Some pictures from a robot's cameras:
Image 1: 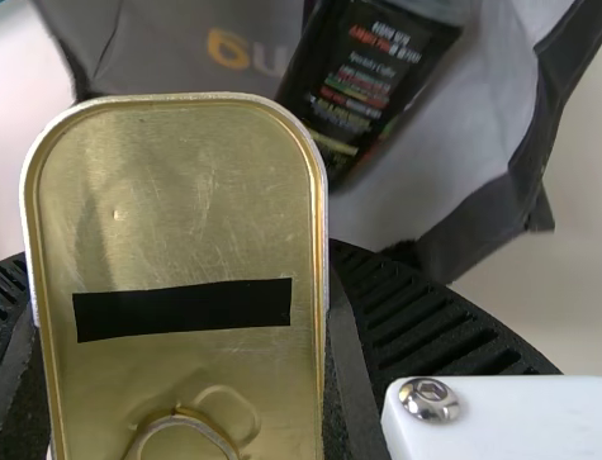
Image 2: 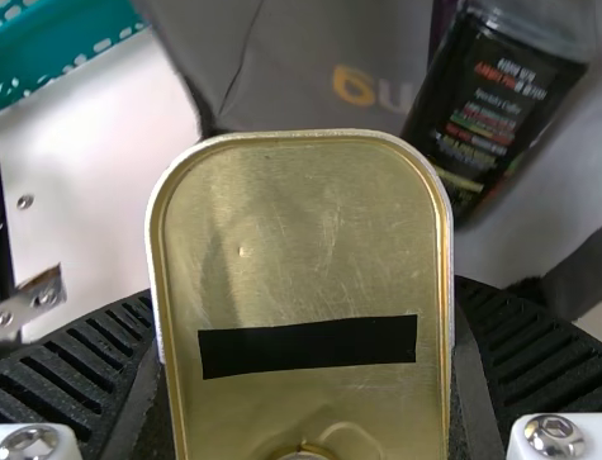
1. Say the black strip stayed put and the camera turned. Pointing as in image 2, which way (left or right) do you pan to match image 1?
Right
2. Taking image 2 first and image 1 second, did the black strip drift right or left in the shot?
Left
